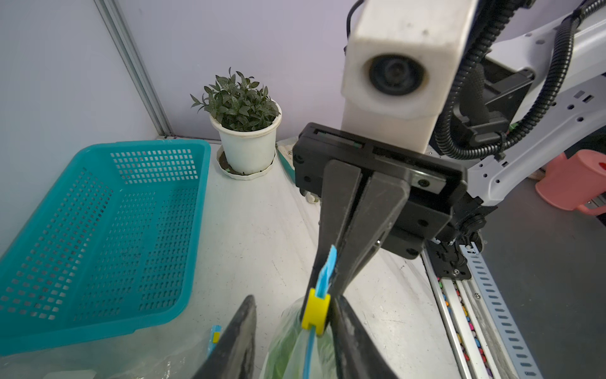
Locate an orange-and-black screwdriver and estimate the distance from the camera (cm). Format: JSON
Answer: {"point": null, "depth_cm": null}
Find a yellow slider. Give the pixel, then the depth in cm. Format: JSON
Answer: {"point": [316, 312], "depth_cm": 9}
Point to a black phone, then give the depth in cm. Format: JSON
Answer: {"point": null, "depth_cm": null}
